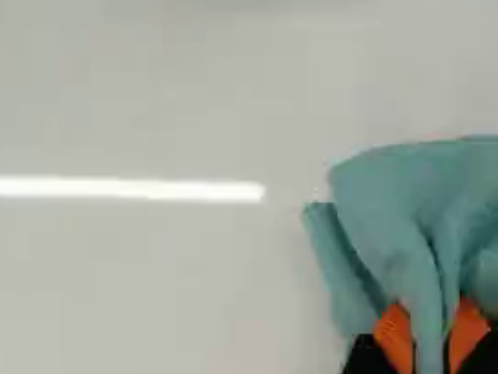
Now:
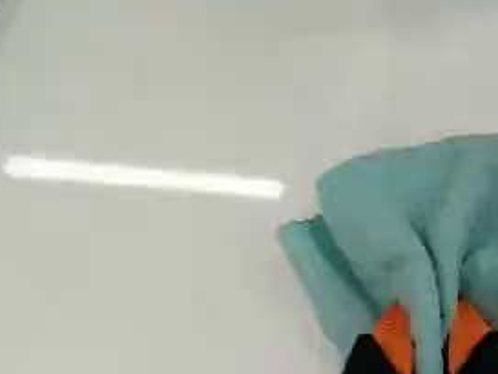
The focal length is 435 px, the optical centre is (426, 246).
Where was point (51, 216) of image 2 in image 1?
out of view
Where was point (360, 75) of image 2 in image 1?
[271, 49]
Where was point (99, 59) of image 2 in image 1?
[21, 50]
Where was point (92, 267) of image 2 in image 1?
[17, 246]
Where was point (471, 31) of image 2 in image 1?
[376, 2]
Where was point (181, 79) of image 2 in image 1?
[99, 63]
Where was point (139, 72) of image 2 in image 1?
[59, 59]
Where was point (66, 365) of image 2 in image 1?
out of view
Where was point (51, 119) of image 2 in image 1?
out of view
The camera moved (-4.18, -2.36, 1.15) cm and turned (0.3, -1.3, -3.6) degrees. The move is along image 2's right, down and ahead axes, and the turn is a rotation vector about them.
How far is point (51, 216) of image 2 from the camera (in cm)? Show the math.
Same point in image 1: out of view, so can't triangulate
Depth ≈ 23.9 cm
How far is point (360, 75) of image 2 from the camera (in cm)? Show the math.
Same point in image 1: (271, 49)
Lens distortion: small
Corrected for the turn = (271, 49) rotated by (-0.3, 1.3, 3.6) degrees = (295, 44)
Disparity in x = 295 - 360 = -65 px
Pixels from centre = 295 - 426 = -131 px
Depth = (focal length · move right - pixels from centre · move ahead) / disparity = (435 · (-4.18) - (-131) · 1.15) / (-65) = (-1818.3 - (-150.65)) / (-65) = -1667.65 / (-65) = 25.7 cm
